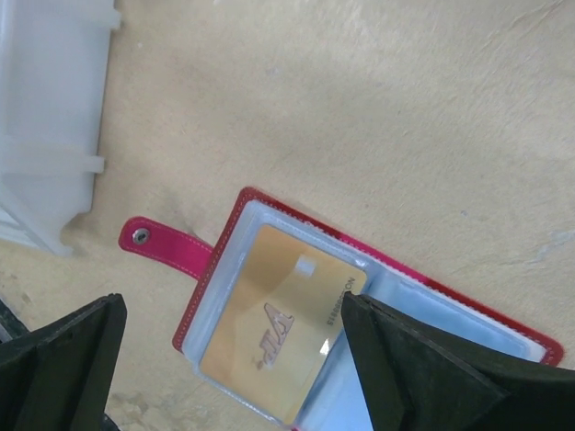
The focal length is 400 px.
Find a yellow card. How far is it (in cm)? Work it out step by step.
Pixel: (280, 325)
Edges: (229, 299), (329, 349)
Apparent size = √((329 - 229)² + (349 - 299)²) = 112 px
Physical size ≈ 5.3 cm
Distance = focal length × physical size / apparent size = 400 × 5.3 / 112 = 18.9 cm
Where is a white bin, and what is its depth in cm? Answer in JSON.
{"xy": [9, 185], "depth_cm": 19.7}
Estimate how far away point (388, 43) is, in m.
0.190
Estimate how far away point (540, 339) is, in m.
0.166
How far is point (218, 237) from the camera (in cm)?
22.7
